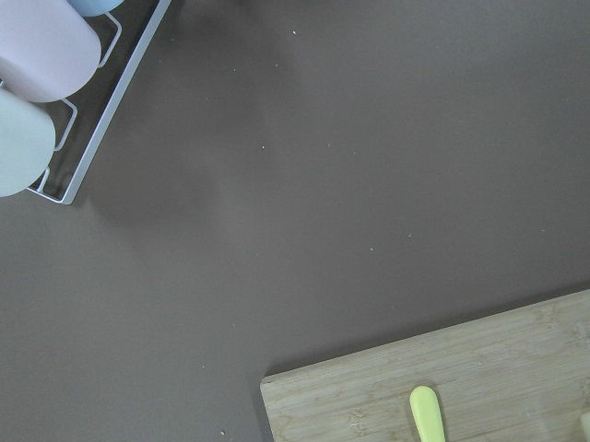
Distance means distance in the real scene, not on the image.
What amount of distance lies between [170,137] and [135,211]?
0.075 meters

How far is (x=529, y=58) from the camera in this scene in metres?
0.383

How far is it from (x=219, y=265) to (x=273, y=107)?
0.502 feet

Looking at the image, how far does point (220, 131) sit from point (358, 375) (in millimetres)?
247

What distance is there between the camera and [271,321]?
1.248 feet

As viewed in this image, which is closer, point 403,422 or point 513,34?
point 403,422

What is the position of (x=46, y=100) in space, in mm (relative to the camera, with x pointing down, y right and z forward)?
(-91, -183, 315)

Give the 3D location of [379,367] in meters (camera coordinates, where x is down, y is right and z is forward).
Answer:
(0.120, 0.069, 0.355)

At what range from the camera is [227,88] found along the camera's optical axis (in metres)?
0.399

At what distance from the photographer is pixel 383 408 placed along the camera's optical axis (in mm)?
352

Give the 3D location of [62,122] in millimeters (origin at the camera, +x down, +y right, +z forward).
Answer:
(-94, -218, 399)

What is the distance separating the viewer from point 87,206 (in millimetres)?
399

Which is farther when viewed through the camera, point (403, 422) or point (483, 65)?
point (483, 65)

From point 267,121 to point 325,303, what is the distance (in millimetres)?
174

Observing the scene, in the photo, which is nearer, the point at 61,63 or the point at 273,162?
the point at 61,63

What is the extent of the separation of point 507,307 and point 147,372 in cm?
32.2

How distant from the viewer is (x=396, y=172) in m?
0.383

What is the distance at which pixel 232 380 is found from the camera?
37.9cm

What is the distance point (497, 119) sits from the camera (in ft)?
1.250

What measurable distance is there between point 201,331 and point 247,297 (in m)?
0.051

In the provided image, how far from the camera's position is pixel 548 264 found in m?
0.369

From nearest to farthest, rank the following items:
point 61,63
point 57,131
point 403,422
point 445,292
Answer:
point 61,63, point 403,422, point 445,292, point 57,131

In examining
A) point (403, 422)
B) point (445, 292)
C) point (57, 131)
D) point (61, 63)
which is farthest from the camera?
point (57, 131)
